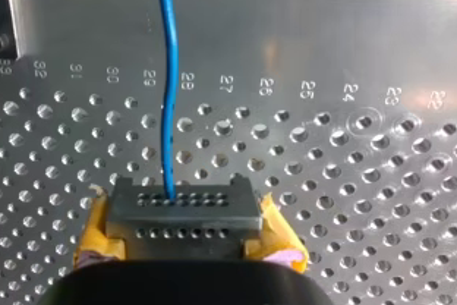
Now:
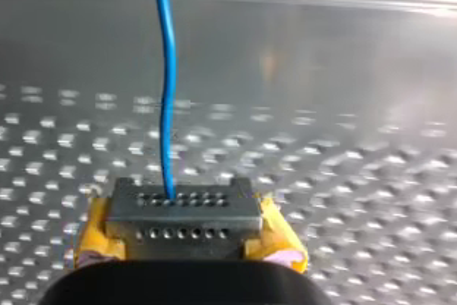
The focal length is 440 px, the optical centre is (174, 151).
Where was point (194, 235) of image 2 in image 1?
moved
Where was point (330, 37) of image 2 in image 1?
out of view
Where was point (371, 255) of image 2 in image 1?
out of view
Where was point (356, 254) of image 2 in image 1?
out of view
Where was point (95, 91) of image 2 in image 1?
[386, 85]
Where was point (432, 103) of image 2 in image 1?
out of view
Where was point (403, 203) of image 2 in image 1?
out of view
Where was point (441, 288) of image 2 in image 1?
out of view
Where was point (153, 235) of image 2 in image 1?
moved
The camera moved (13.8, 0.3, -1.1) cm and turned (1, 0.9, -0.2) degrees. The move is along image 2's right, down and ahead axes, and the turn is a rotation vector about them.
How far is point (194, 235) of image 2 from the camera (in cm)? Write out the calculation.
Same point in image 1: it moved, so can't triangulate
Depth ≈ 12.0 cm
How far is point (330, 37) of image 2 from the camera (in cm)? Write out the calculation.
Same point in image 1: out of view, so can't triangulate
Depth ≈ 19.6 cm
